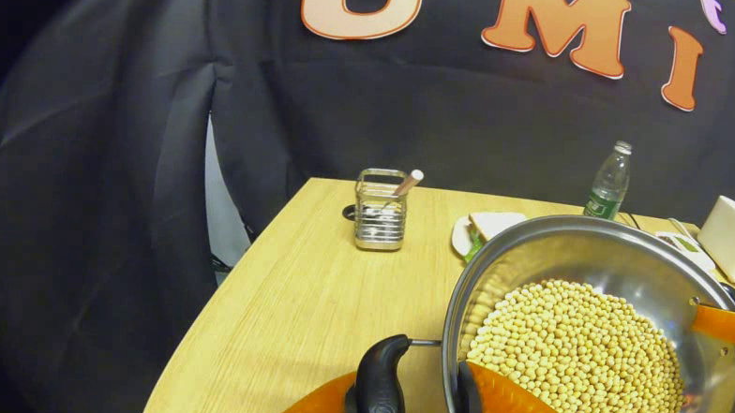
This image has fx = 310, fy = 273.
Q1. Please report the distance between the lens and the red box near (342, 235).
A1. The camera can't see the red box from here.

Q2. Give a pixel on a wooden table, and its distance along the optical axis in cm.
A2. (300, 298), 33.5 centimetres

